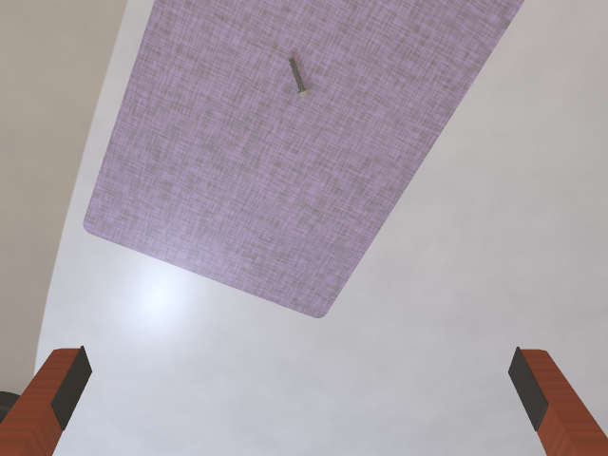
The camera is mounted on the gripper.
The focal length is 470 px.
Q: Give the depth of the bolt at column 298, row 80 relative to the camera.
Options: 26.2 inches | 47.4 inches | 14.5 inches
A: 14.5 inches
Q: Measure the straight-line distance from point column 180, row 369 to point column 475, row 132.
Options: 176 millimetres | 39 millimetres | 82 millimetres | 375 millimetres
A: 375 millimetres
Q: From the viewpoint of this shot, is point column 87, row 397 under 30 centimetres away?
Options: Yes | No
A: No
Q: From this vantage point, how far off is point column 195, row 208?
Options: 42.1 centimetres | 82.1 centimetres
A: 42.1 centimetres
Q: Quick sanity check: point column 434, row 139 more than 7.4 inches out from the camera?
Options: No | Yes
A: Yes
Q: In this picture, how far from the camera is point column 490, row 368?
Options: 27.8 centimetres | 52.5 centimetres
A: 52.5 centimetres
